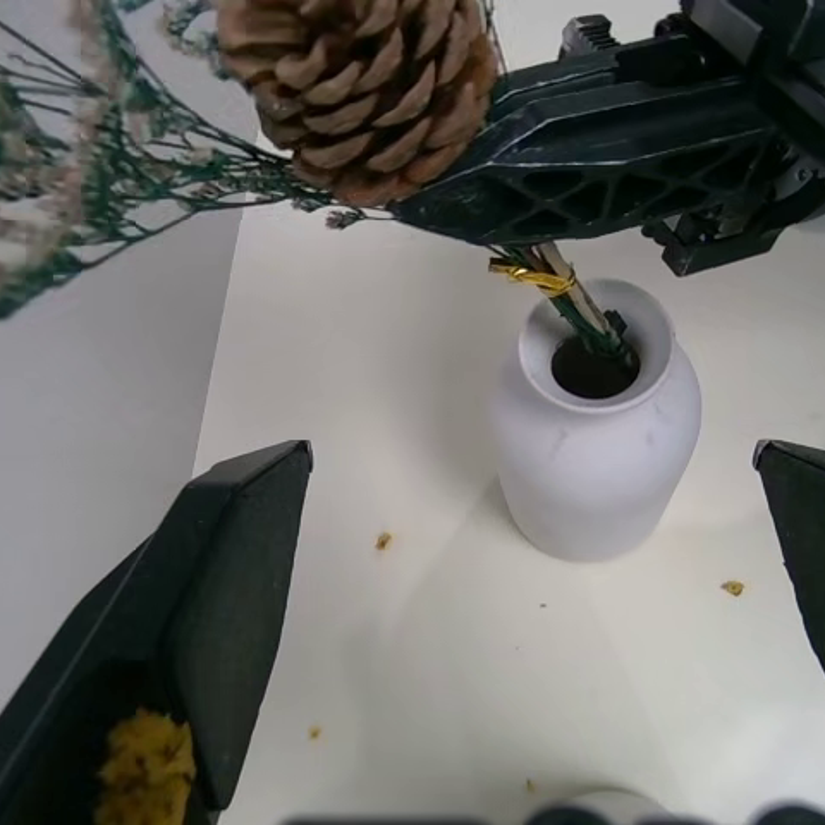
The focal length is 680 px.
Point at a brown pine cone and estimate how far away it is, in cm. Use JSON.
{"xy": [372, 86], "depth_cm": 8.2}
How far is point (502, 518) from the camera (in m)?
0.319
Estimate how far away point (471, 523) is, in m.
0.321
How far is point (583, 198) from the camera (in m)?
0.113
